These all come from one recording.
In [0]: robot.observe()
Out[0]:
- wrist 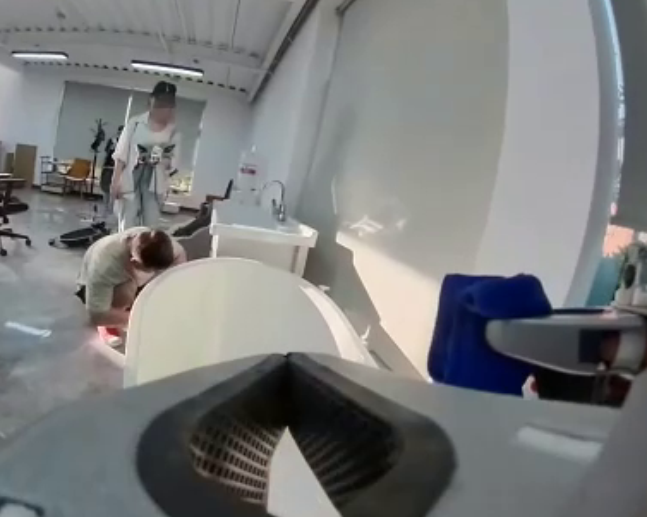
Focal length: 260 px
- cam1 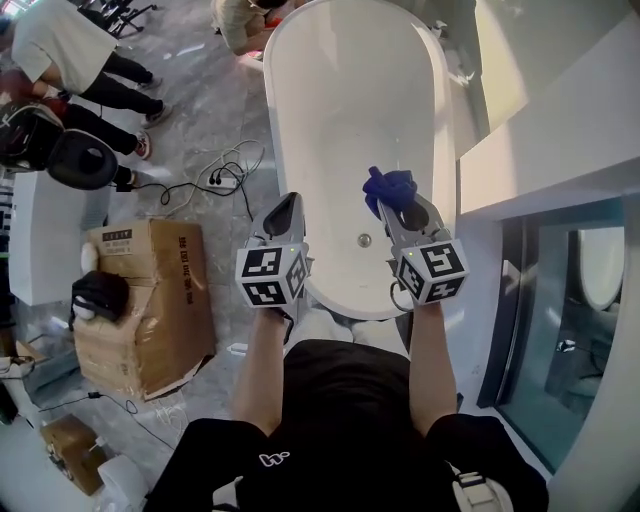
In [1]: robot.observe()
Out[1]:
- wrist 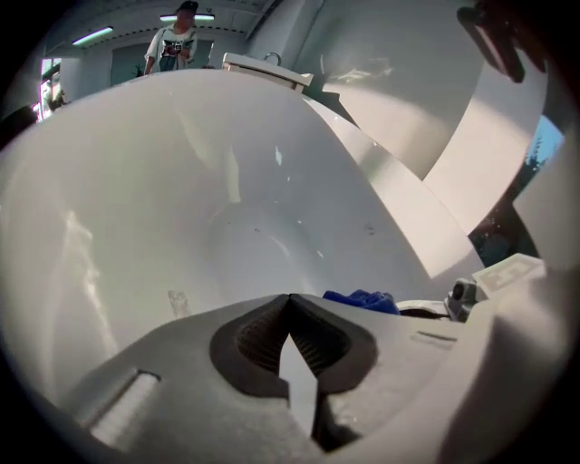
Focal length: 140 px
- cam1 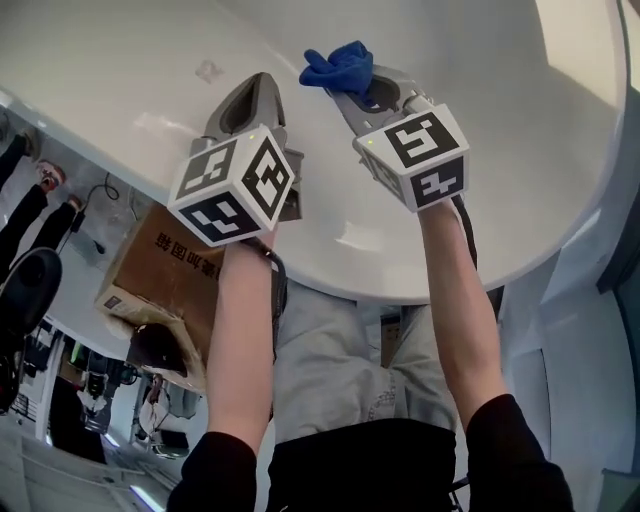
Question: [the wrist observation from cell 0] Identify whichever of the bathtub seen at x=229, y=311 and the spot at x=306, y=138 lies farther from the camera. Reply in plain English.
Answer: As for the bathtub seen at x=229, y=311 and the spot at x=306, y=138, the farther away is the spot at x=306, y=138.

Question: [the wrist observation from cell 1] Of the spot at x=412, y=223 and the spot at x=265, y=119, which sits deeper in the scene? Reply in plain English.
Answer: Of the two, the spot at x=412, y=223 and the spot at x=265, y=119, the farther is the spot at x=265, y=119.

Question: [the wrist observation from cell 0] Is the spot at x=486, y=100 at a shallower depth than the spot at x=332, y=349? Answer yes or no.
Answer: Yes.

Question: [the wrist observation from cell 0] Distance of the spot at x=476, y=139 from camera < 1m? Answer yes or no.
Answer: Yes.

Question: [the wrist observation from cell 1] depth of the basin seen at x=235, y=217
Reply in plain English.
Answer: The distance from the camera to the basin seen at x=235, y=217 is 0.531m.

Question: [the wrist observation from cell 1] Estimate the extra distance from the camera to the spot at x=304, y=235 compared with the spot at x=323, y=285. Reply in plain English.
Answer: The camera's distance to the spot at x=304, y=235 is greater than its distance to the spot at x=323, y=285 by 0.122m.

